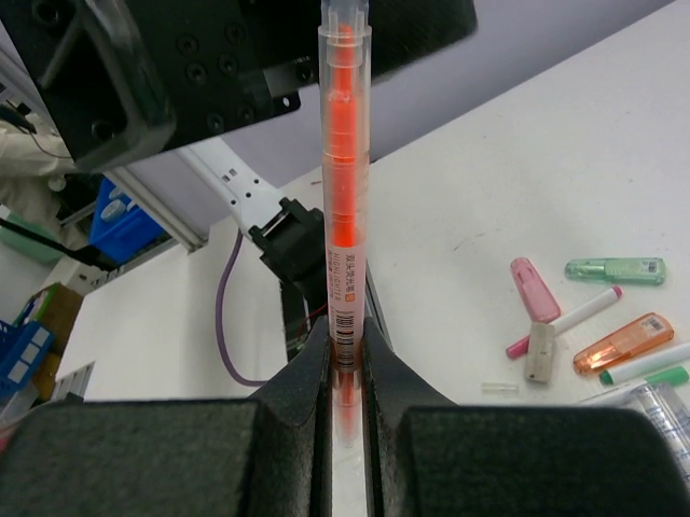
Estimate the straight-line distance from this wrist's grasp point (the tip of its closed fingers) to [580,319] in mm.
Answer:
338

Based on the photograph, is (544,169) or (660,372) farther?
(544,169)

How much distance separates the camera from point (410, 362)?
18.22 inches

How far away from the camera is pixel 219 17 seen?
126 mm

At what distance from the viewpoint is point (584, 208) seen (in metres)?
0.482

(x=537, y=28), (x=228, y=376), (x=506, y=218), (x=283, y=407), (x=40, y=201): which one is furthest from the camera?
(x=40, y=201)

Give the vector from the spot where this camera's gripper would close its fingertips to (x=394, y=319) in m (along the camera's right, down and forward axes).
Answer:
(0.050, 0.047, 0.358)

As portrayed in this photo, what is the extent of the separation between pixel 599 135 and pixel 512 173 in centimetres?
11.6

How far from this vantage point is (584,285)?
42.6cm

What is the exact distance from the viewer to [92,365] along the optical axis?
2.396ft

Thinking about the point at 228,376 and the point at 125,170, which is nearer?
the point at 228,376

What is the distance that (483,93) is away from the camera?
732mm

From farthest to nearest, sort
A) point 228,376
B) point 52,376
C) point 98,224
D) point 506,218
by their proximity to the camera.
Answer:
point 52,376 > point 98,224 > point 228,376 > point 506,218

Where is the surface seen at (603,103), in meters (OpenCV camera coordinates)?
(0.339, -0.219, 0.569)

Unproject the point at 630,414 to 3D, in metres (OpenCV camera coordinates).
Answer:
(0.022, 0.012, 0.034)

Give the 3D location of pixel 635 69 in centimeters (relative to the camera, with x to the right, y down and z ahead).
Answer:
(39.2, -27.2, 58.3)

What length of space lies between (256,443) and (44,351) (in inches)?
98.41

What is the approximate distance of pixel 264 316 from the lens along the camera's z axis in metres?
0.610

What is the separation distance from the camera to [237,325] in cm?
62.3

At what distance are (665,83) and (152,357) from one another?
2.713ft

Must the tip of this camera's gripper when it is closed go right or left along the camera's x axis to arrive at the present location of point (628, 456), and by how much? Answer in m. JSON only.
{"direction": "right", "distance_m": 0.022}

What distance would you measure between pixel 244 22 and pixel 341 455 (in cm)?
39.9

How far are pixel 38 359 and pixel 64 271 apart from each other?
23.60 inches

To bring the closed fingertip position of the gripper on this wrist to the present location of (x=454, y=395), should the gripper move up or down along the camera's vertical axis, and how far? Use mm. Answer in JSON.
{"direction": "down", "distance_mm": 111}

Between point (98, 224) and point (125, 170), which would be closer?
point (125, 170)

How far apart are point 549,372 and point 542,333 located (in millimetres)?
36

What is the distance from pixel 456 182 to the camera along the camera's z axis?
1.984 ft
